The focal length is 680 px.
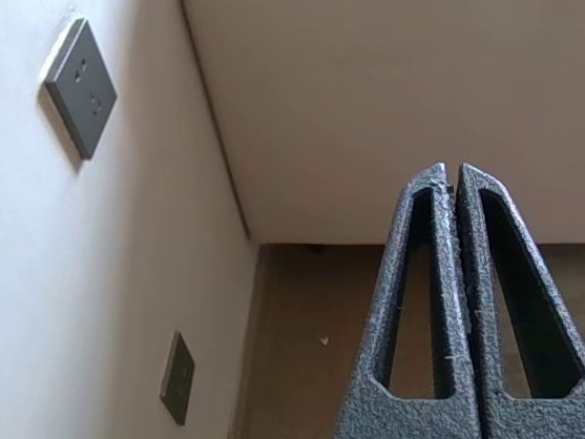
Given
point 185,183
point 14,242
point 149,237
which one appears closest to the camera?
point 14,242

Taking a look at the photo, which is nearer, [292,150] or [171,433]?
[171,433]

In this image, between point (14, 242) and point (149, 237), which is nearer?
point (14, 242)

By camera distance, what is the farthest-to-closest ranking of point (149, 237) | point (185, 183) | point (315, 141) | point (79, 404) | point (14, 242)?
point (315, 141) > point (185, 183) > point (149, 237) > point (79, 404) > point (14, 242)

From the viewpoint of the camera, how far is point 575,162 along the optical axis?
0.978 meters

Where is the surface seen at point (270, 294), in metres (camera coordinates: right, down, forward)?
(-0.038, 0.141, 1.306)

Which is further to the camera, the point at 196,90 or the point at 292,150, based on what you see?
the point at 292,150

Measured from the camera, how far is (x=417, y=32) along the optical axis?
83.6 cm

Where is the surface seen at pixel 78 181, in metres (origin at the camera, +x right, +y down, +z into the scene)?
(-0.171, -0.031, 0.589)

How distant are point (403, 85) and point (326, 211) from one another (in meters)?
0.291

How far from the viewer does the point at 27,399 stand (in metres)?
0.513

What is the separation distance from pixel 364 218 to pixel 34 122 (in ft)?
2.237

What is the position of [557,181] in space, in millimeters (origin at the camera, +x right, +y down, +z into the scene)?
(407, -59, 1014)

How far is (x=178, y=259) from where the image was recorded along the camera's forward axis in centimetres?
83.8

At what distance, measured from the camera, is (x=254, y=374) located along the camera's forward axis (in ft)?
3.985

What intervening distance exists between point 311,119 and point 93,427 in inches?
20.20

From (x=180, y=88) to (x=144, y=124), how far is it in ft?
0.429

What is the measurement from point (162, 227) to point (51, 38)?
28.5 cm

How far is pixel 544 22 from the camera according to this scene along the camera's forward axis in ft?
2.636

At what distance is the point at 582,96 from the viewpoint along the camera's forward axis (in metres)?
0.882

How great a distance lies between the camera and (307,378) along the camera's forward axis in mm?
1205

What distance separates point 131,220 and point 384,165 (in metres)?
0.446

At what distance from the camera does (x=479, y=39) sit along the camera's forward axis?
0.833m
